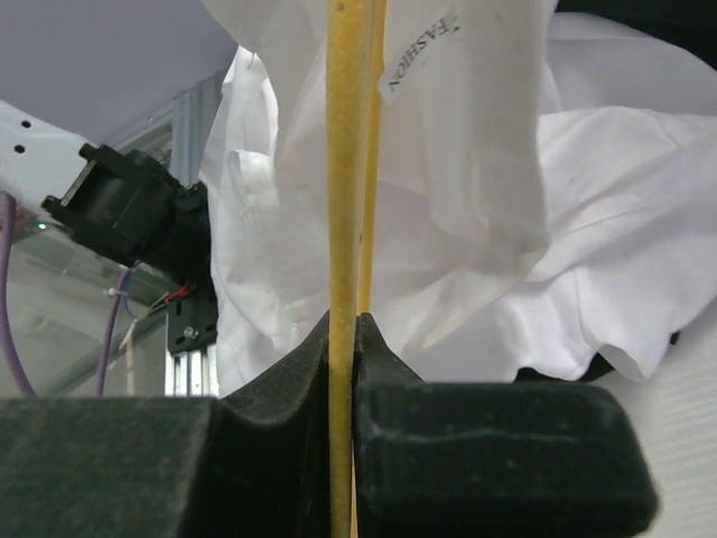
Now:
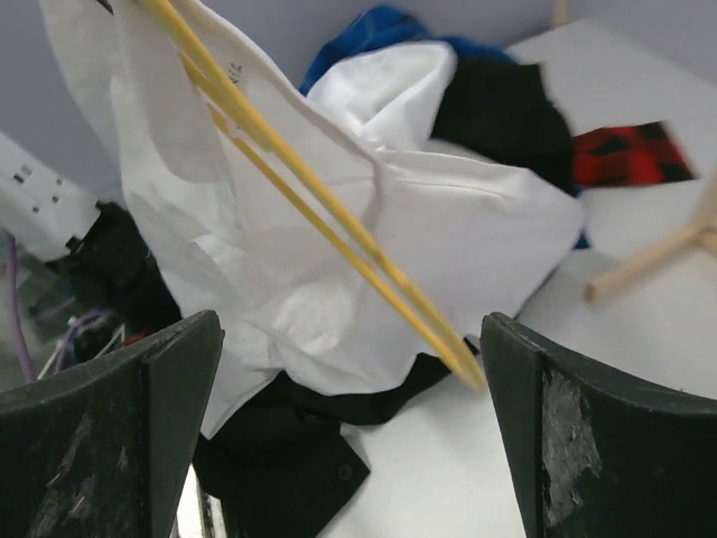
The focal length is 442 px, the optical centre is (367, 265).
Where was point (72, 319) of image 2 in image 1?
[121, 267]
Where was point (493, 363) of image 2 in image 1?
on the gripper
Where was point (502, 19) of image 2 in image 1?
out of view
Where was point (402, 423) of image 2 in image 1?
hidden
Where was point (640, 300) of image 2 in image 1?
out of view
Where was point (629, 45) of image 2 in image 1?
out of view
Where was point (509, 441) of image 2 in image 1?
on the gripper
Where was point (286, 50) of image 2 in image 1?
out of view
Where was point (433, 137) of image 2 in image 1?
[565, 3]
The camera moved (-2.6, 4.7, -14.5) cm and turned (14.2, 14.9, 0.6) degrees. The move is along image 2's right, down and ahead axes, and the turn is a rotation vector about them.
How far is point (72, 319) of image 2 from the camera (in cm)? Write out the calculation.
In image 1: (121, 267)
Lens distortion: small
Without the rotation = (121, 267) rotated by (-14.2, -14.9, -0.6) degrees = (-74, 397)
Shift in x = -74 − 72 = -146 px
Pixels from centre = -74 − 367 = -441 px
Depth = (focal length × move right − pixels from centre × move ahead) ÷ shift = (442 × (-2.6) − (-441) × (-14.5)) ÷ (-146) = (-1149.2 − 6394.5) ÷ (-146) = -7543.7 ÷ (-146) = 51.7 cm
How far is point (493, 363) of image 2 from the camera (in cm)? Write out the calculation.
In image 1: it moves with the camera, so can't triangulate
Depth by eye ≈ 13.5 cm
